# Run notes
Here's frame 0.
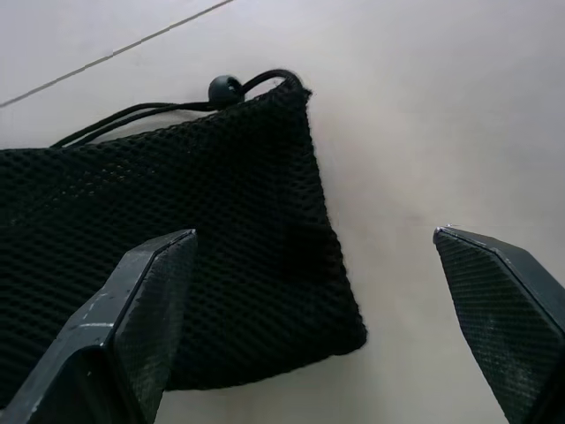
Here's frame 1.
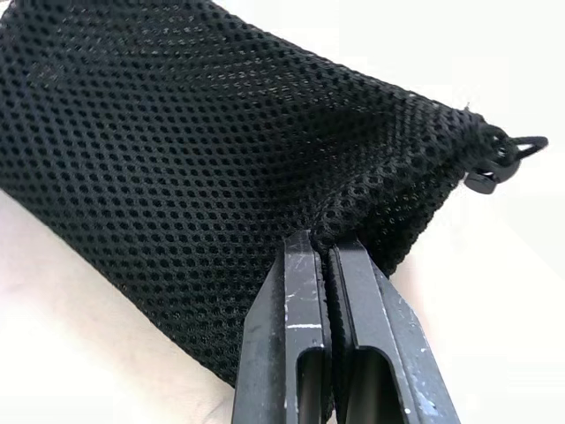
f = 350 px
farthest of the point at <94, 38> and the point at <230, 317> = The point at <94, 38>
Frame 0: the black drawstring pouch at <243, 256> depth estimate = 13.1 cm
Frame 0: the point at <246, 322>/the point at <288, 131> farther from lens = The point at <288, 131>
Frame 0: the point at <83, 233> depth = 13.6 cm
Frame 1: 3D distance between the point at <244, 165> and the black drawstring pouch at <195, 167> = 1.5 cm
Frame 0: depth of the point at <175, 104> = 15.8 cm
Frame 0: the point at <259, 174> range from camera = 13.9 cm
